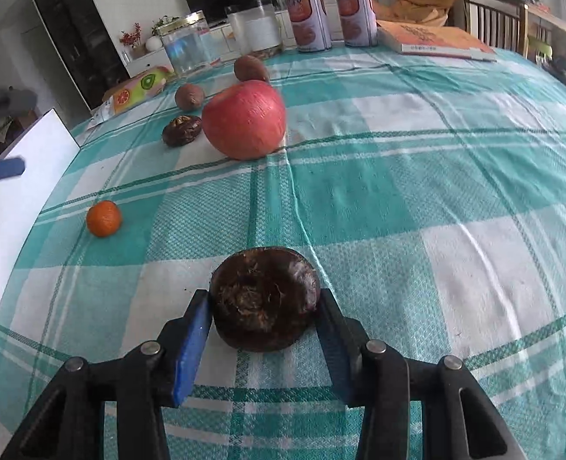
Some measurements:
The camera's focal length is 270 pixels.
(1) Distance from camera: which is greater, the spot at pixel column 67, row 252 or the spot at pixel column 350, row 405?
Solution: the spot at pixel column 67, row 252
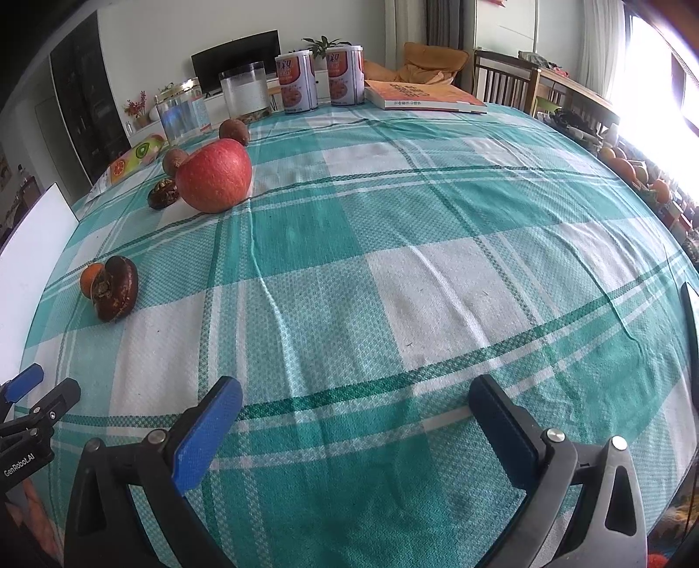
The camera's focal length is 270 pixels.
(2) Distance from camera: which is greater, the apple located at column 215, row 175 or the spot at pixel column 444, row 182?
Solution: the spot at pixel column 444, row 182
